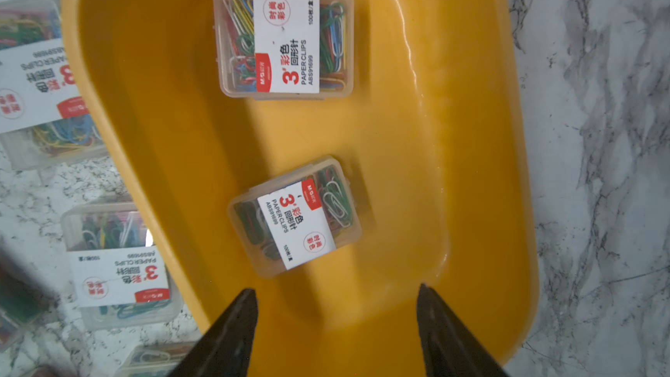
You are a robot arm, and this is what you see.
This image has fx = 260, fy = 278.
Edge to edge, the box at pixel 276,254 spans 2.7 in.
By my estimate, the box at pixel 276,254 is 6.1 in from the camera.
